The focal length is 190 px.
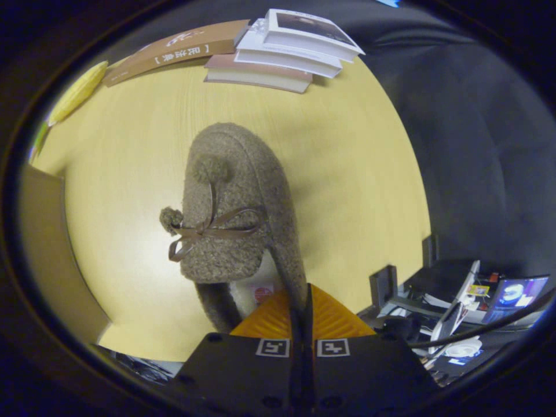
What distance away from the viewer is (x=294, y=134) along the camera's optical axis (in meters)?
0.247

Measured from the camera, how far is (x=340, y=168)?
260mm

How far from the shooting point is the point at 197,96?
21.5 cm

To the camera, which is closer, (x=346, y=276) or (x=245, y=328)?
(x=245, y=328)

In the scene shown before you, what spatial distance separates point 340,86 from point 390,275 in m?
0.418

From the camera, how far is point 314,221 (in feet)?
0.792

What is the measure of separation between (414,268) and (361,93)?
17.04 inches

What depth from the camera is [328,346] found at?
0.185ft

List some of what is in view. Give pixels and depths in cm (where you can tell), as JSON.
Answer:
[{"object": "tan cardboard wall", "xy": [48, 255]}, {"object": "fuzzy grey-brown shoe", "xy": [238, 202]}, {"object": "brown flat box", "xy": [180, 49]}, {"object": "yellow wooden table", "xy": [353, 174], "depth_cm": 26.5}]

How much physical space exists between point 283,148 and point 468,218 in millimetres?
846

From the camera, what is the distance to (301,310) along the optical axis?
9.9 centimetres

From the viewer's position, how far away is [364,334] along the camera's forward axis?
2.54 inches

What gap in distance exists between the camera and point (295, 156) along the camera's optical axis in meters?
0.244

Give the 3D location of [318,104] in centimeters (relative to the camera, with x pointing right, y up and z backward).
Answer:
(5.9, 19.8, -26.4)

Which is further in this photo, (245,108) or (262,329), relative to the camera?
(245,108)

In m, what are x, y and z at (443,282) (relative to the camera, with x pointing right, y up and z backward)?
(1.008, -0.526, -0.748)

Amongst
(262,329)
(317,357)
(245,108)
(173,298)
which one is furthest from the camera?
(245,108)

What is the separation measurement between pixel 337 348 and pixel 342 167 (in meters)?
0.258
